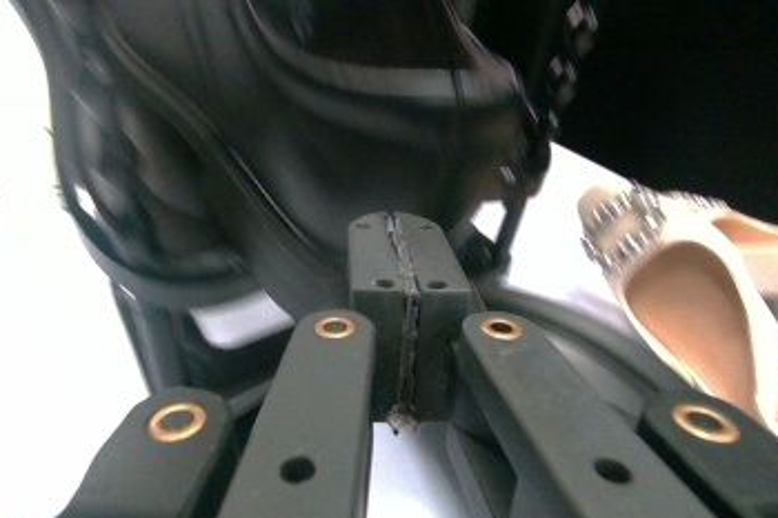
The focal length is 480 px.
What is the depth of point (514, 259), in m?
0.391
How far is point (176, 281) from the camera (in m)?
0.190
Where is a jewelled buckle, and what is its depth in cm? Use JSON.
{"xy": [636, 203], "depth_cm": 31.0}
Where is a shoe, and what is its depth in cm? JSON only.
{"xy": [681, 281], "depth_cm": 31.2}
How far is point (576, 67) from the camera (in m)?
0.274
